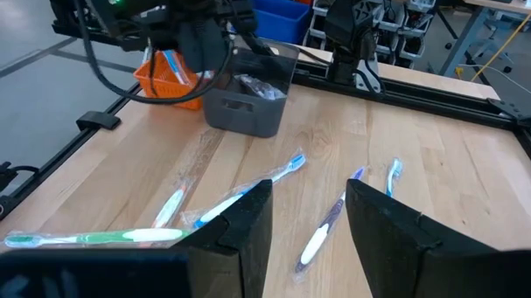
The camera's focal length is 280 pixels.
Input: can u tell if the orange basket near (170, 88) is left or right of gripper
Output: Left.
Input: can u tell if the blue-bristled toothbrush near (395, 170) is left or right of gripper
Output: Right.
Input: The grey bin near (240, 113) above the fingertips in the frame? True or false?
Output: True.
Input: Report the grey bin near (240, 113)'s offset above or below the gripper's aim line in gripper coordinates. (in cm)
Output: Down 5.5 centimeters.
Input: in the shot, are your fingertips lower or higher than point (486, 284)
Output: Higher.
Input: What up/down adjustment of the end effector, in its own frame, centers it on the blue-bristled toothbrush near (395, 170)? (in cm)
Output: Down 14.1 centimeters.
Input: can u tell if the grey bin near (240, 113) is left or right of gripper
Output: Left.
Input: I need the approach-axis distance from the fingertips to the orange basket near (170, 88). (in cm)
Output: ~36.7 centimeters.
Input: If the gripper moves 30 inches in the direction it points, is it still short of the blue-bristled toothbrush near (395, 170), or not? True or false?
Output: False.
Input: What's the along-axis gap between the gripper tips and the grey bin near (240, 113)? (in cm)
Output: ~32.4 centimeters.
